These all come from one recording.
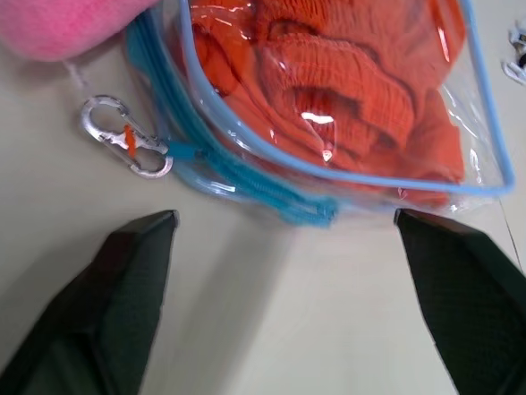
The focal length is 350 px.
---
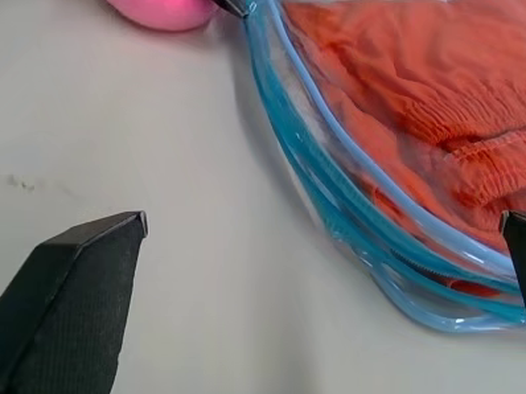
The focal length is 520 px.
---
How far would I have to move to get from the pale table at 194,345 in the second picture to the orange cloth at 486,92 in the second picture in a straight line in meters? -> 0.171 m.
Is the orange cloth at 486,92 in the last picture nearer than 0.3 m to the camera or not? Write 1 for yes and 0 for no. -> 1
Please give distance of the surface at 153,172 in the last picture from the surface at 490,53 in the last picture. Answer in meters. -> 0.178 m.
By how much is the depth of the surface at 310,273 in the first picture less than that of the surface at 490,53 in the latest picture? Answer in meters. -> 0.105 m.
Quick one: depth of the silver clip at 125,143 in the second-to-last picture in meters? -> 0.123 m.
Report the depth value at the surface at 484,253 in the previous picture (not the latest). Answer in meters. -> 0.069 m.
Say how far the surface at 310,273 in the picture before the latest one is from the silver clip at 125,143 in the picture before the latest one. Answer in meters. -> 0.093 m.
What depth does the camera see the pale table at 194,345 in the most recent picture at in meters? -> 0.177 m.
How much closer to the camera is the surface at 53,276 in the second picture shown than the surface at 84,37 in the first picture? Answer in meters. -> 0.029 m.
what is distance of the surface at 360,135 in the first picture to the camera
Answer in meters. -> 0.144 m.
